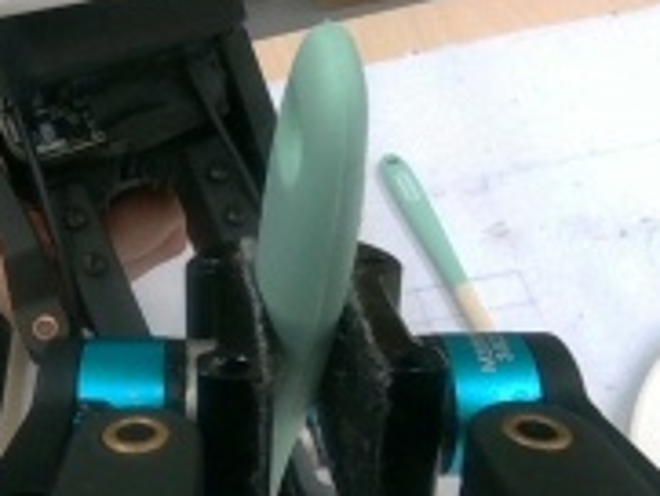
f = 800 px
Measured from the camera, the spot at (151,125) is 163mm away.
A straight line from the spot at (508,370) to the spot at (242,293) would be 31mm long.
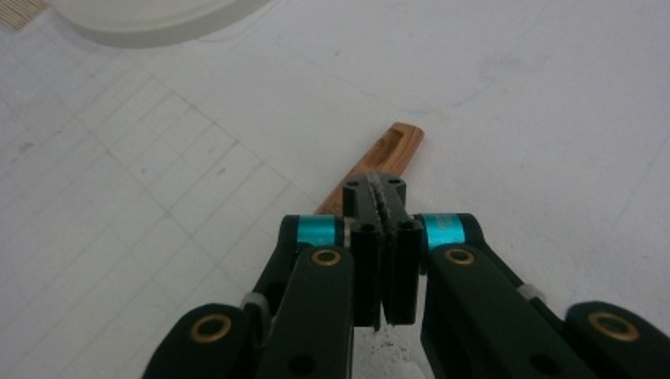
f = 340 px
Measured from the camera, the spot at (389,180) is 97mm away.
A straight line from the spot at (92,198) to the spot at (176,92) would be 71mm long.
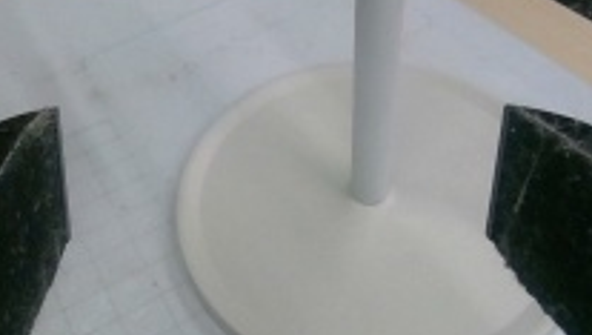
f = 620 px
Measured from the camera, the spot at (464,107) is 375mm away.
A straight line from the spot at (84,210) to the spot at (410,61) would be 230mm long.
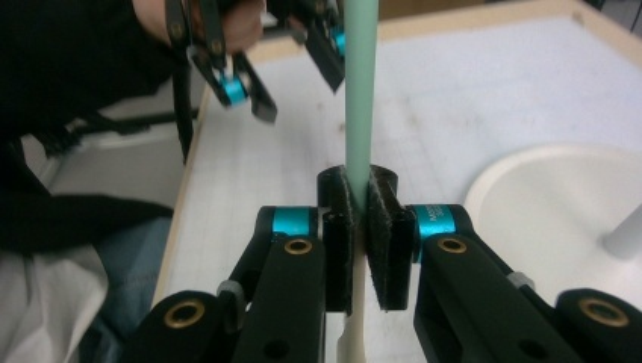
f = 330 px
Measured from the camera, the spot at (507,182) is 276mm away.
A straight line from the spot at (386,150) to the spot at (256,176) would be 134mm long.
